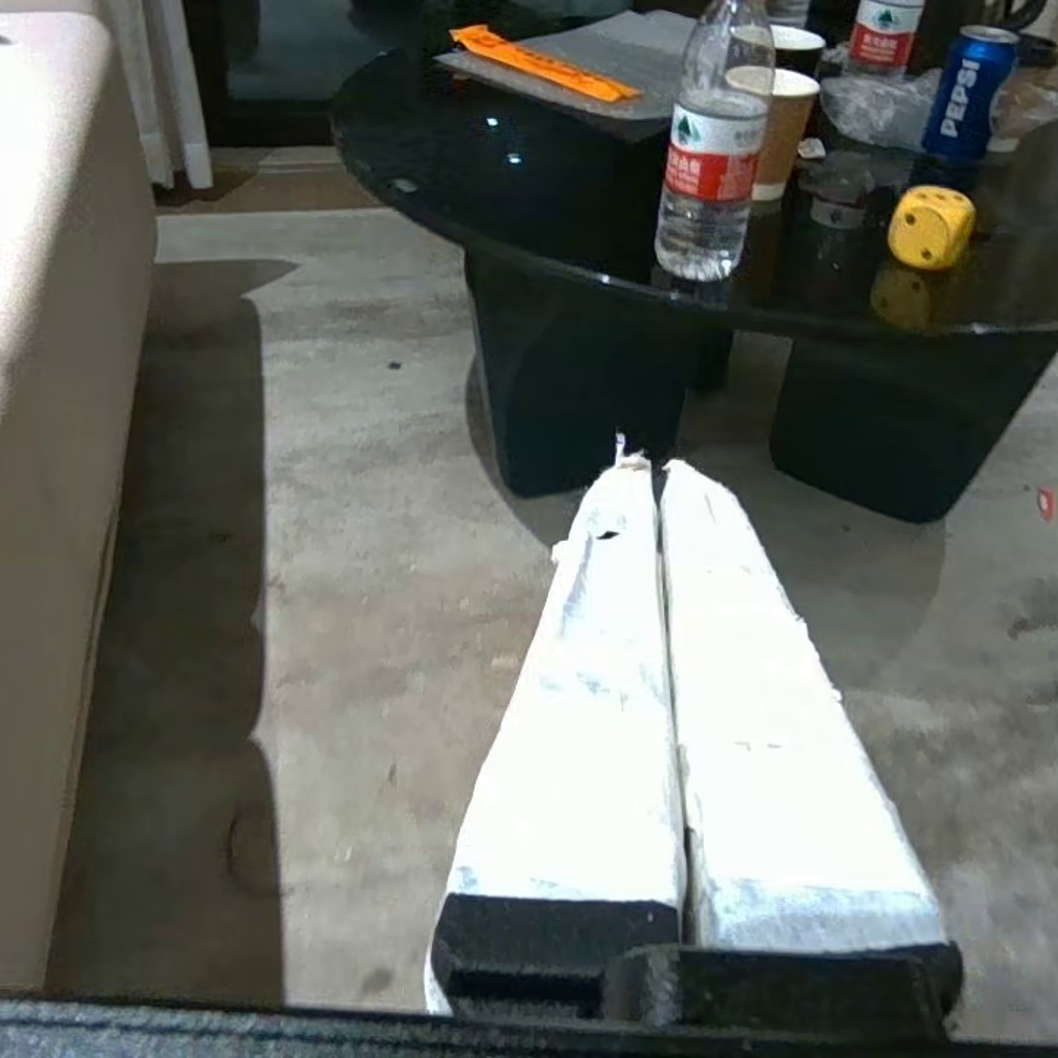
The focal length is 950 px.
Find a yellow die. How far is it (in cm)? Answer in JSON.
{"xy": [932, 222], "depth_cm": 72.5}
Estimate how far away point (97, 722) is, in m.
0.895
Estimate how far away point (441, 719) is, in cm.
92.6
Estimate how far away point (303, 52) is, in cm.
191.7
